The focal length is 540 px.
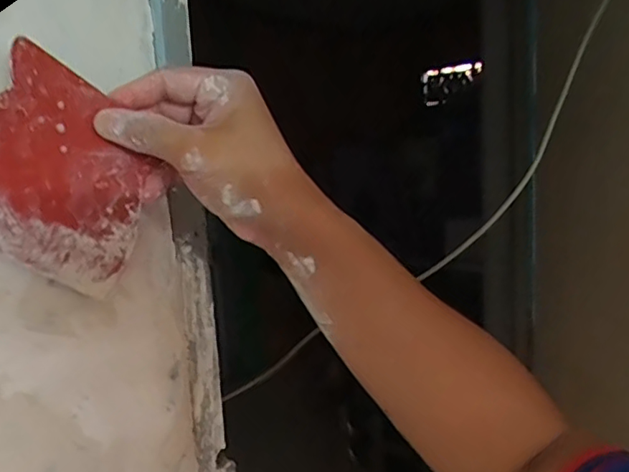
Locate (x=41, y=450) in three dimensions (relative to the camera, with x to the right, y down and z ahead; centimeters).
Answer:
(-16.5, 13.0, 32.1)

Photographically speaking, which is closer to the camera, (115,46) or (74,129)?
(74,129)

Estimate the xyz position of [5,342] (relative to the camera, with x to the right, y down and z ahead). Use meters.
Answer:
(-0.178, 0.061, 0.302)

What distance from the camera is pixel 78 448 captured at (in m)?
0.337

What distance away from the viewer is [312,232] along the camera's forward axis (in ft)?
1.045

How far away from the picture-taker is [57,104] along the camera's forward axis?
0.961ft

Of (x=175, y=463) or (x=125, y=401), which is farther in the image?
(x=175, y=463)

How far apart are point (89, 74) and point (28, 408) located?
0.679 feet

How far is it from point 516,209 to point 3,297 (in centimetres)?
91.7

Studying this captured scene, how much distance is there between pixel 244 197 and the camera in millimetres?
305

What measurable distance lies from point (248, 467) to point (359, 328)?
57.06 inches

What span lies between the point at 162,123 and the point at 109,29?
3.65 inches

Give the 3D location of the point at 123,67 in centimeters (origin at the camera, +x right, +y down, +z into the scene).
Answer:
(-12.7, -11.3, 35.5)

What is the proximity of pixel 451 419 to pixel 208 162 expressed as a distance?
22.5cm

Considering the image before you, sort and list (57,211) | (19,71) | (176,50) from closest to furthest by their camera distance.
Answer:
(19,71)
(57,211)
(176,50)

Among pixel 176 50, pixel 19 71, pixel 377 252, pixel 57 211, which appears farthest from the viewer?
pixel 176 50

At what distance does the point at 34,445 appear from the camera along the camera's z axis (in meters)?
0.317

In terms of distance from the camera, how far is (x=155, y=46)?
37.8 cm

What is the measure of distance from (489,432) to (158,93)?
294 millimetres

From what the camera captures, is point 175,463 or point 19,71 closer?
point 19,71

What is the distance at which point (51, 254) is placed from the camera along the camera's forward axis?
309 millimetres

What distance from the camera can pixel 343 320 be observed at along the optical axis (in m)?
0.346

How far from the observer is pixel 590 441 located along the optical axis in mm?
345
